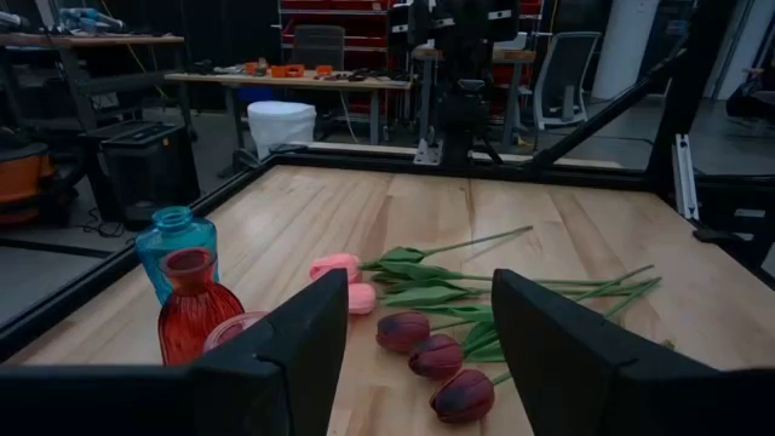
<question>In standard image pixel coordinates, would the check x(the green leaf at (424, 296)) < x(the red vase) pass?</question>
<answer>no</answer>
<question>If the camera fired its flash, would the green leaf catch more of that light than the red vase?</question>
<answer>no</answer>
<question>A bar sliding in from the right side of the image would reach which one last, the red vase or the green leaf?</question>
<answer>the red vase</answer>
<question>If the red vase and the green leaf were slid sideways until both sat on one line of sight from the camera, which would be hidden behind the other, the red vase or the green leaf?</question>
<answer>the green leaf</answer>
